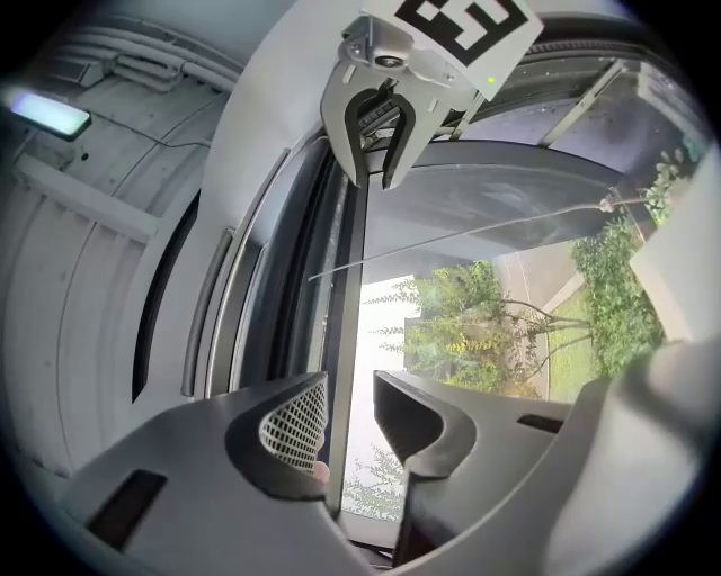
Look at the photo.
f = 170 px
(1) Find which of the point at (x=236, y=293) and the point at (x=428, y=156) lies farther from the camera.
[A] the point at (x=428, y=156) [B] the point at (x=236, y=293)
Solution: [B] the point at (x=236, y=293)
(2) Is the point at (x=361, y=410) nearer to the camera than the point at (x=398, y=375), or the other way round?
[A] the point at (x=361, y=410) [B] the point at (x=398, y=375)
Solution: [B] the point at (x=398, y=375)
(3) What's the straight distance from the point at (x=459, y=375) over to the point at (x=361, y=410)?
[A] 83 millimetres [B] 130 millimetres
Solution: [B] 130 millimetres
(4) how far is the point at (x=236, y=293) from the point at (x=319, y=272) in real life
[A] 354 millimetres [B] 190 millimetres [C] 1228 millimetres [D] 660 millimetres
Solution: [D] 660 millimetres
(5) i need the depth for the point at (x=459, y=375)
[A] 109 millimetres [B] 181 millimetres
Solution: [B] 181 millimetres
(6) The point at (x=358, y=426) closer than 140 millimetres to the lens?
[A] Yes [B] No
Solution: [B] No
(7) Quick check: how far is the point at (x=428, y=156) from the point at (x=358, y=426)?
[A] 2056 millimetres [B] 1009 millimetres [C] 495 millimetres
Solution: [C] 495 millimetres
